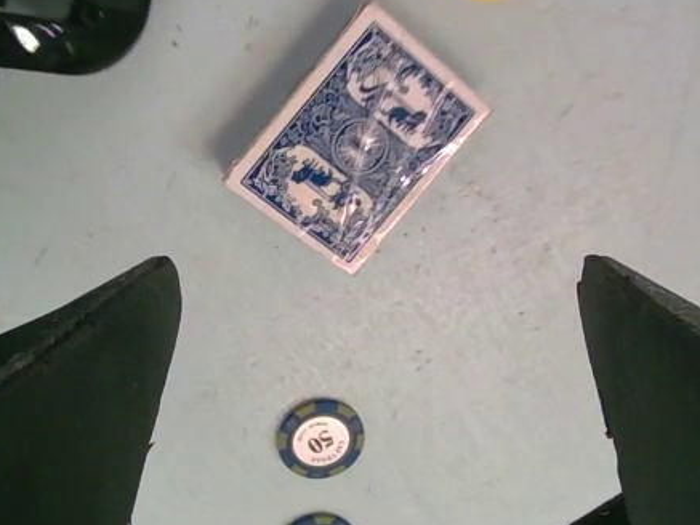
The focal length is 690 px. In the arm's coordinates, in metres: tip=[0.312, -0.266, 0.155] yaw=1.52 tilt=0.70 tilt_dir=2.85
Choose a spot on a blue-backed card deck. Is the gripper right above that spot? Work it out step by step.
Blue-backed card deck: pixel (340, 164)
Where the gripper would land: (318, 167)
Offset right in the image ~ 0.009 m
Offset up in the image ~ 0.000 m
Image right, in the arm's axes = (cos(yaw), sin(yaw)) = (cos(1.52), sin(1.52)) = (0.051, 0.999)
Image up, in the arm's axes = (-sin(yaw), cos(yaw)) = (-0.999, 0.051)
Move = offset right * image right + offset up * image up = 0.009 * (0.051, 0.999) + 0.000 * (-0.999, 0.051) = (0.000, 0.009) m
Goal = tip + move = (0.312, -0.266) + (0.000, 0.009) = (0.312, -0.257) m
Length of the move = sqrt(0.000**2 + 0.009**2) = 0.009 m
Lined up (within 0.02 m)? 0.009 < 0.02, so yes
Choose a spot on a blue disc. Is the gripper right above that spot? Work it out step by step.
Blue disc: pixel (322, 436)
Where the gripper would land: (318, 167)
Offset right in the image ~ 0.001 m
Offset up in the image ~ -0.129 m
Image right, in the arm's axes = (cos(yaw), sin(yaw)) = (cos(1.52), sin(1.52)) = (0.051, 0.999)
Image up, in the arm's axes = (-sin(yaw), cos(yaw)) = (-0.999, 0.051)
Move = offset right * image right + offset up * image up = 0.001 * (0.051, 0.999) + (-0.129) * (-0.999, 0.051) = (0.129, -0.006) m
Goal = tip + move = (0.312, -0.266) + (0.129, -0.006) = (0.441, -0.272) m
Length of the move = sqrt(0.129**2 + (-0.006)**2) = 0.129 m
Lined up (within 0.02 m)? 0.129 >= 0.02, so no
